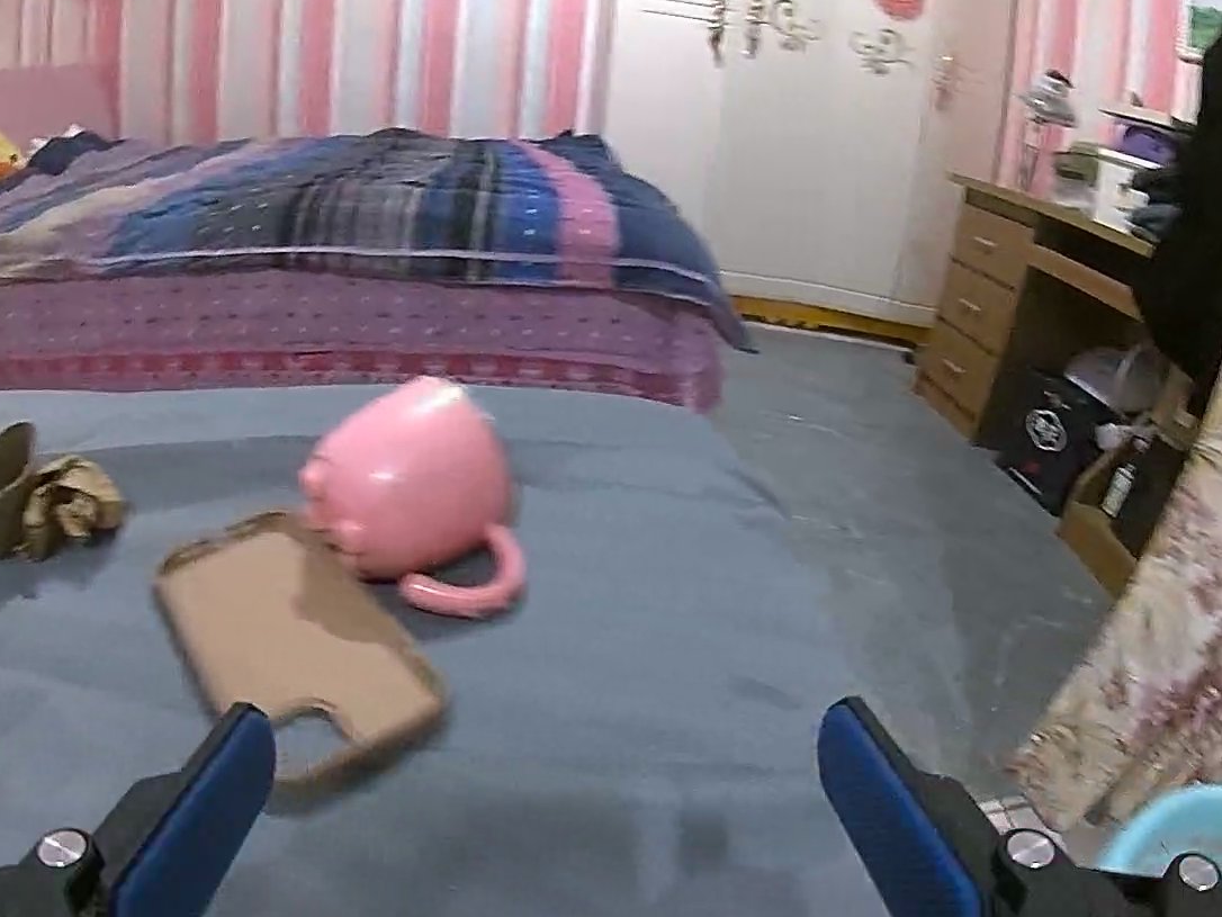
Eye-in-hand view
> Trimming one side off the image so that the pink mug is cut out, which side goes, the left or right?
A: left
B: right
A
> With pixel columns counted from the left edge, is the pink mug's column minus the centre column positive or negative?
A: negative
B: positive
A
